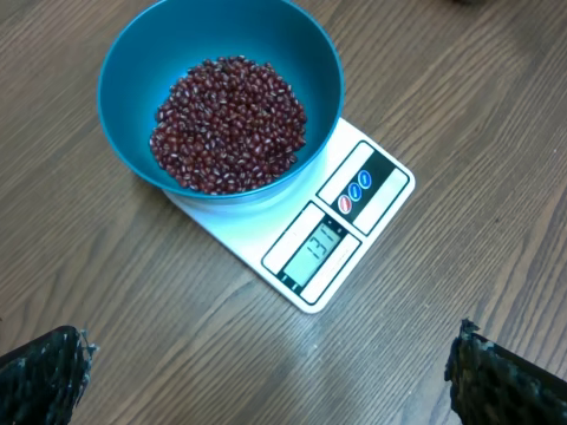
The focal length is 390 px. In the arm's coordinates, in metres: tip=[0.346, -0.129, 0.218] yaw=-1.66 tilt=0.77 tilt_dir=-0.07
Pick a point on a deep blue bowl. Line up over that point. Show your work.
Deep blue bowl: at (246, 28)
Where the gripper would land: (276, 341)
Gap right in the picture ~ -0.026 m
Gap up in the picture ~ 0.241 m
Picture right, in the arm's axes = (cos(yaw), sin(yaw)) = (cos(-1.66), sin(-1.66)) = (-0.089, -0.996)
Picture up, in the arm's axes = (-sin(yaw), cos(yaw)) = (0.996, -0.089)
Move = gap right * picture right + gap up * picture up = -0.026 * (-0.089, -0.996) + 0.241 * (0.996, -0.089) = (0.242, 0.004) m
New position = tip + move = (0.346, -0.129) + (0.242, 0.004) = (0.588, -0.125) m
Distance to move = sqrt(0.242**2 + 0.004**2) = 0.242 m
Lined up before moving (within 0.02 m)? 0.242 >= 0.02, so no
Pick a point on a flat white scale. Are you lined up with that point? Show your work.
Flat white scale: at (235, 230)
Where the gripper would land: (276, 341)
Gap right in the picture ~ -0.034 m
Gap up in the picture ~ 0.085 m
Picture right, in the arm's axes = (cos(yaw), sin(yaw)) = (cos(-1.66), sin(-1.66)) = (-0.089, -0.996)
Picture up, in the arm's axes = (-sin(yaw), cos(yaw)) = (0.996, -0.089)
Move = gap right * picture right + gap up * picture up = -0.034 * (-0.089, -0.996) + 0.085 * (0.996, -0.089) = (0.088, 0.026) m
New position = tip + move = (0.346, -0.129) + (0.088, 0.026) = (0.434, -0.103) m
Distance to move = sqrt(0.088**2 + 0.026**2) = 0.092 m
Lined up (within 0.02 m)? 0.092 >= 0.02, so no
